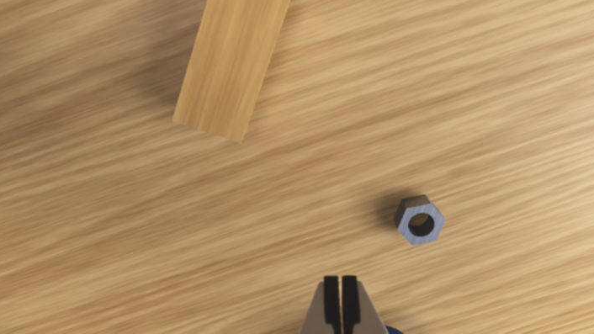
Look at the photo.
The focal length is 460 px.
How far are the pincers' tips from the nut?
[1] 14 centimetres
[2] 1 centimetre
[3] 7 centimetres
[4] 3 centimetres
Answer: [1] 14 centimetres
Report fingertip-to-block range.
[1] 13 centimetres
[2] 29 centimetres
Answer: [1] 13 centimetres
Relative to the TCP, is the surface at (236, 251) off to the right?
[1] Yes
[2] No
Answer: [2] No
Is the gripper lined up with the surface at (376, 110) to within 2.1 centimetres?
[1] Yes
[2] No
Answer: [2] No
